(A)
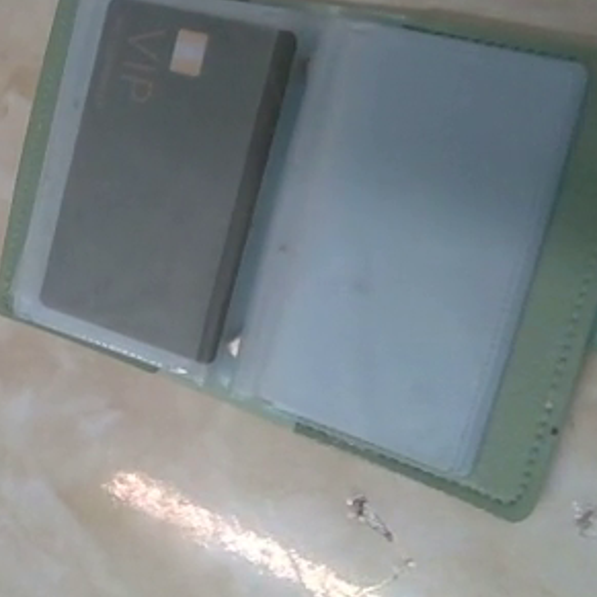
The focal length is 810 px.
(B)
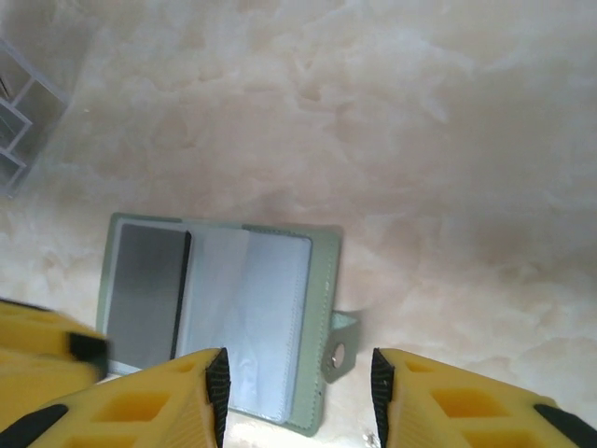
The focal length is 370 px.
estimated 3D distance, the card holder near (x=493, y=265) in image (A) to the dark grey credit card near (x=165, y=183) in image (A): 0.085 m.
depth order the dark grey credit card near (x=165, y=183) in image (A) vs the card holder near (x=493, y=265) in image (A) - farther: The dark grey credit card.
